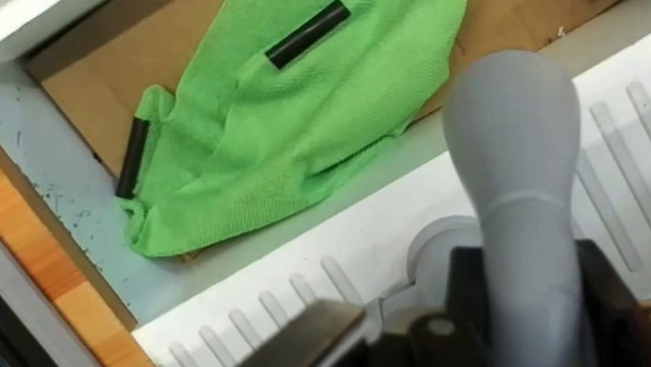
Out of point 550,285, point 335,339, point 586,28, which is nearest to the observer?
point 335,339

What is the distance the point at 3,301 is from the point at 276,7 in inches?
7.79

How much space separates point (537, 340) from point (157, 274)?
12.54 inches

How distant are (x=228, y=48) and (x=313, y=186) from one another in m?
0.092

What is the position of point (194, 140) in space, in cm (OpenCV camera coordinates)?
(-7.3, -2.4, 42.6)

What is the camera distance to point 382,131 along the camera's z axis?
38.6 centimetres

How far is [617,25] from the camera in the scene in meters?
0.356

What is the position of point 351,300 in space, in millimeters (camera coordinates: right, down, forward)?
(13, 58, 358)

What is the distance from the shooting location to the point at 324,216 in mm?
360

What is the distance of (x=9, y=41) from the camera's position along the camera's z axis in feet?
1.214

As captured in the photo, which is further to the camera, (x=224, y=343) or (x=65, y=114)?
(x=65, y=114)

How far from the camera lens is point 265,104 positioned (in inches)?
16.10

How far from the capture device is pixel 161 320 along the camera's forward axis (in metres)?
0.373

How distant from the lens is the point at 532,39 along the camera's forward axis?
411 mm

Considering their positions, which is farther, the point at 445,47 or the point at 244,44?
the point at 244,44

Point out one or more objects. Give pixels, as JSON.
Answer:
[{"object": "spout", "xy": [512, 123]}]

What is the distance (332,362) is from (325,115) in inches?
10.45

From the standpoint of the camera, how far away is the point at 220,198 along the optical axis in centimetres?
40.3
